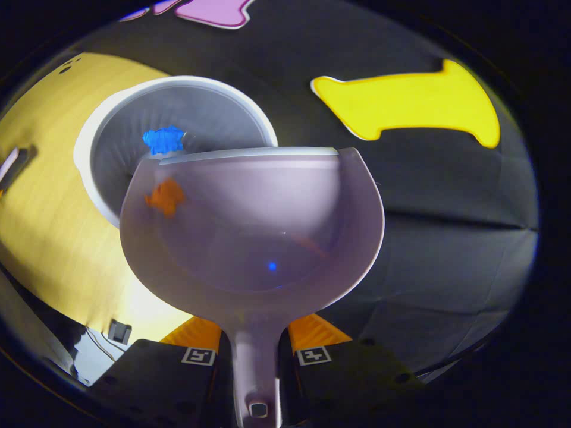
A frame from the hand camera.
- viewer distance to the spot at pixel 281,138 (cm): 39
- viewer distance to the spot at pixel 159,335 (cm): 30
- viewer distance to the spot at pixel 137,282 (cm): 29
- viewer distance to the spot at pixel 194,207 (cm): 16
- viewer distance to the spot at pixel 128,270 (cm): 28
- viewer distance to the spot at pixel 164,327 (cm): 31
